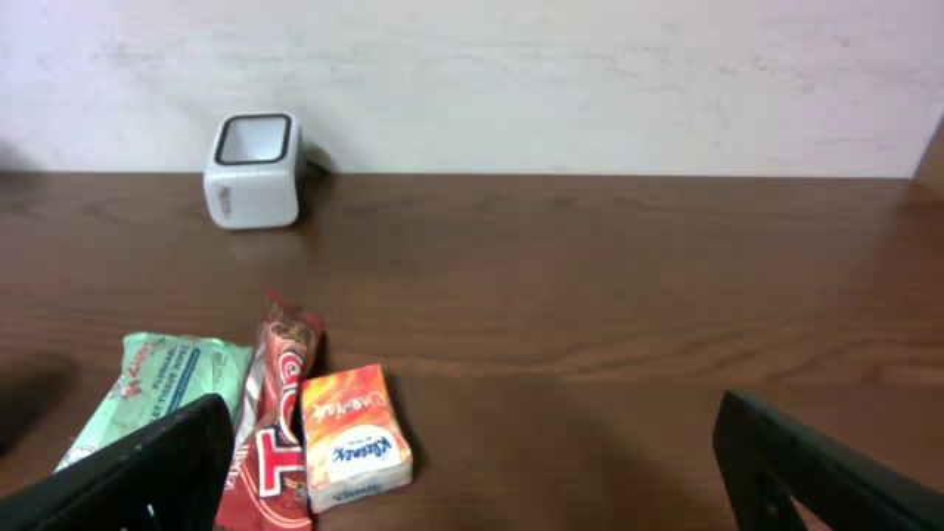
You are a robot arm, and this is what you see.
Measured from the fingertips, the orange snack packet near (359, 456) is 6.5 in away.
